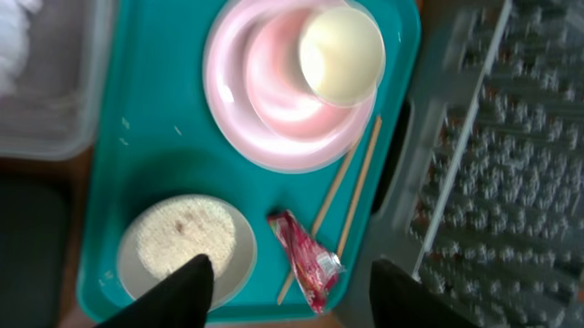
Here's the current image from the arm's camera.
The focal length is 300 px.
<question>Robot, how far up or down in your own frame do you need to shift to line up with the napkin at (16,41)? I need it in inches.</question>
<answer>up by 2.3</answer>
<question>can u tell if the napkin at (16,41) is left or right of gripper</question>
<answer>left</answer>
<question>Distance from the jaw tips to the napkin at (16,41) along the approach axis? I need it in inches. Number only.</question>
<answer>6.6</answer>
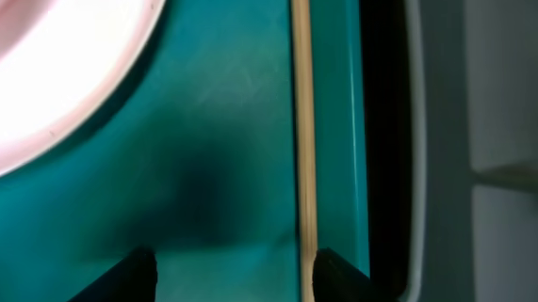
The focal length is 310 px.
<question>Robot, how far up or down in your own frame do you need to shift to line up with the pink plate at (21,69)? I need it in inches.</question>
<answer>up by 2.1</answer>
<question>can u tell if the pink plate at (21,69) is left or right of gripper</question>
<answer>left</answer>
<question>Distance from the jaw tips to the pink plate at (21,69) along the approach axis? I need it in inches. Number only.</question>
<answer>1.5</answer>
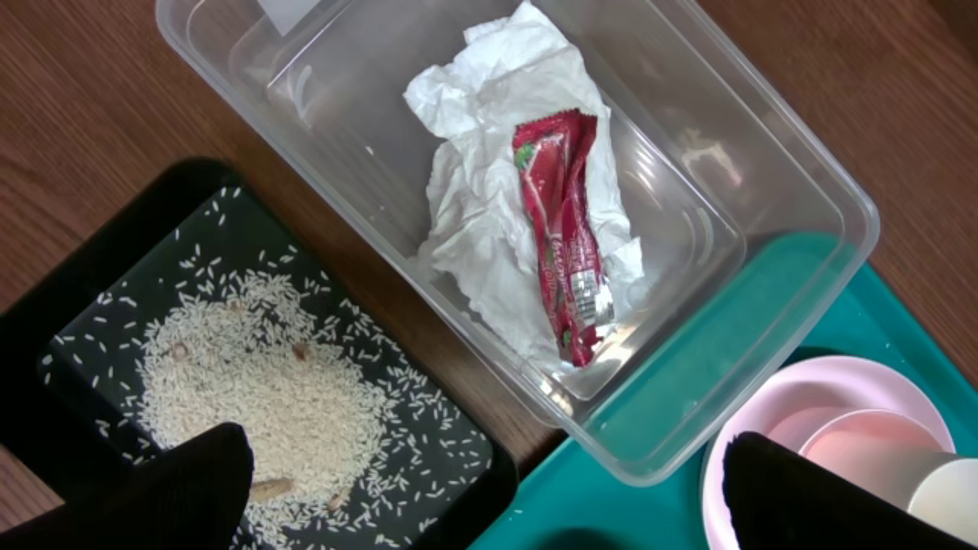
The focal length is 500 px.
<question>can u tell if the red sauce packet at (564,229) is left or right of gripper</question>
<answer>right</answer>
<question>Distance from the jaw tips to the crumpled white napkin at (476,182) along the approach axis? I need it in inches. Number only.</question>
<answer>7.9</answer>
